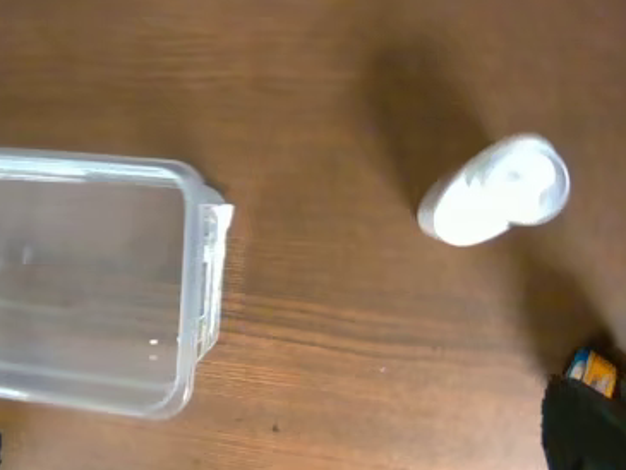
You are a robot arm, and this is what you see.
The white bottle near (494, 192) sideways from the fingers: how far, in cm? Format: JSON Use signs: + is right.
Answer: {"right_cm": 10.5}
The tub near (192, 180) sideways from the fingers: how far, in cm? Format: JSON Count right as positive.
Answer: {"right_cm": -2.5}
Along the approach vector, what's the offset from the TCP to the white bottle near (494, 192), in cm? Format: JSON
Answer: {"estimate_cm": 14.2}
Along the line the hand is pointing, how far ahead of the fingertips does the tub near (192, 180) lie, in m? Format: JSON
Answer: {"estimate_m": 0.192}
